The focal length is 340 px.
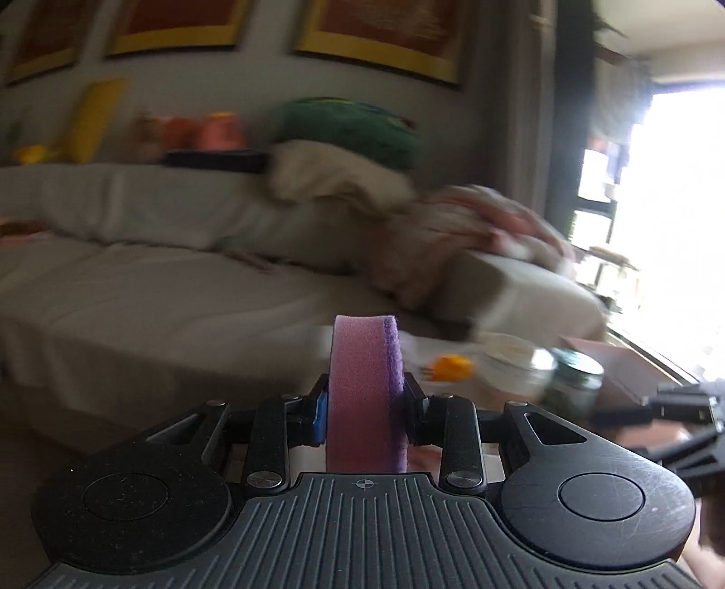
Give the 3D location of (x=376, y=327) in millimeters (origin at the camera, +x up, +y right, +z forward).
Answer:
(-12, 5, 145)

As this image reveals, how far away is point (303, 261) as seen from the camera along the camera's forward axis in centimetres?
103.8

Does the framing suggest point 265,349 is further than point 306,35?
No

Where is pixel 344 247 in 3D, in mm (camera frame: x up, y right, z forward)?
(161, -61, 1045)

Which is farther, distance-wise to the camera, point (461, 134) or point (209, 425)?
point (461, 134)

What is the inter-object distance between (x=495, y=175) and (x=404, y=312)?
0.60m

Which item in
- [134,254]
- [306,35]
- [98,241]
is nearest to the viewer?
[134,254]

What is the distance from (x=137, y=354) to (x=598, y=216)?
3.31 metres

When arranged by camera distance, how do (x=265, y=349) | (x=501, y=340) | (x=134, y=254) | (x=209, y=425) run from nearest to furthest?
(x=209, y=425), (x=501, y=340), (x=265, y=349), (x=134, y=254)

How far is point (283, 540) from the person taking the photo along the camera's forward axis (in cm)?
4.4

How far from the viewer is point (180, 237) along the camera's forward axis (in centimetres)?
97.0

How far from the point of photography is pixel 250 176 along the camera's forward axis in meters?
0.97

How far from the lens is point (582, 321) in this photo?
53.7 cm

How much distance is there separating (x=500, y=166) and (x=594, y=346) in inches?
28.52

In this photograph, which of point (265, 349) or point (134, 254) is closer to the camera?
point (265, 349)

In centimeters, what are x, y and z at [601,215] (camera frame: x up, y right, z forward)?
(74.8, 211.0, 241.8)

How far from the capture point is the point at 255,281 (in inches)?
31.13

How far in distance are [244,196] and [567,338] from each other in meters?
0.94

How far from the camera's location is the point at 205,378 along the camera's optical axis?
1.595 feet

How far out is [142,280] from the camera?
2.166 ft

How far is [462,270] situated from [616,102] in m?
1.67

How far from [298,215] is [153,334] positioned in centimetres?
61.5

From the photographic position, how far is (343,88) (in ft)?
3.61
